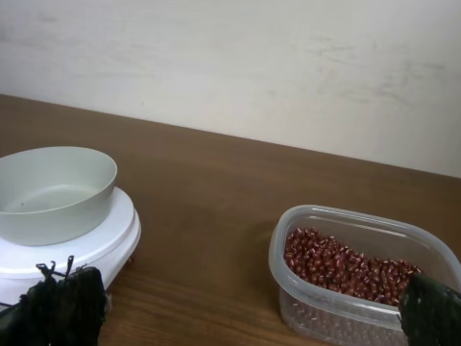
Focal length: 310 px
The gripper should line up with the bowl near [39, 191]; which way should it move sideways?
Answer:
Left.
In the direction the gripper is pointing, would moving 10 centimeters leave the fingertips short of the bowl near [39, 191]? Answer yes or no.
Answer:
Yes.
